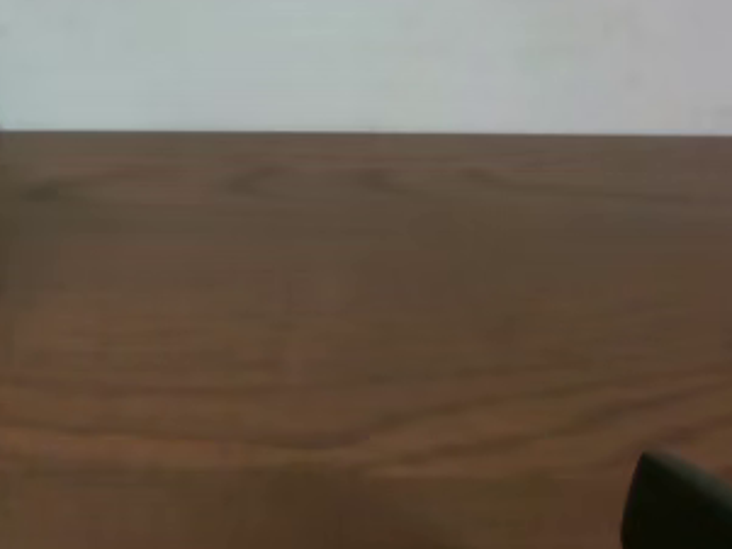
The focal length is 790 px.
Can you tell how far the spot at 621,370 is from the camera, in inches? 15.4 in
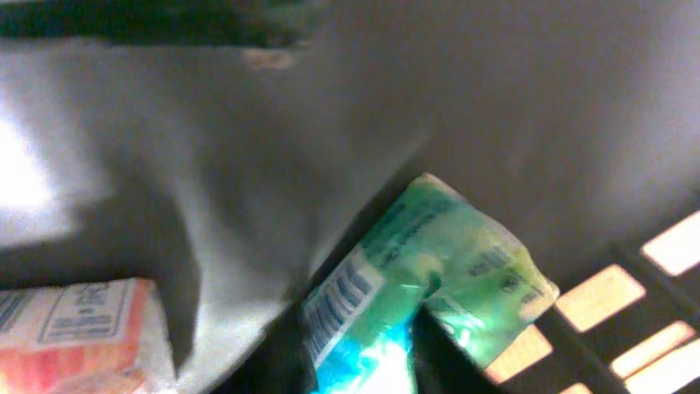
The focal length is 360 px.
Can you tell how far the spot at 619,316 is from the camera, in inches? 4.5 in
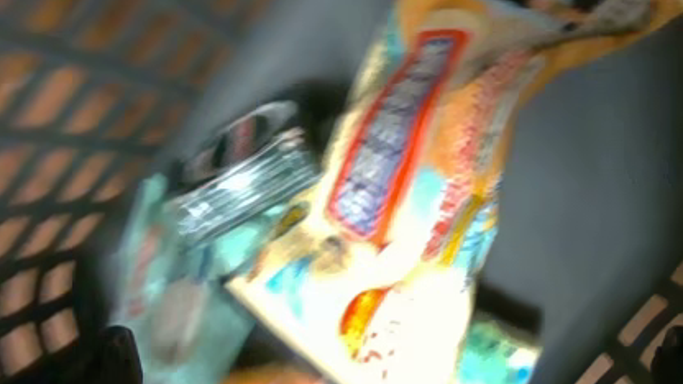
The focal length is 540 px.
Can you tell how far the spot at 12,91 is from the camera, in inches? 7.2 in
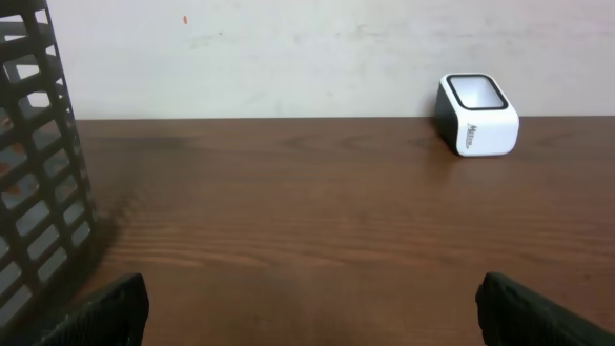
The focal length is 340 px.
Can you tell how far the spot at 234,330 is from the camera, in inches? 10.5 in
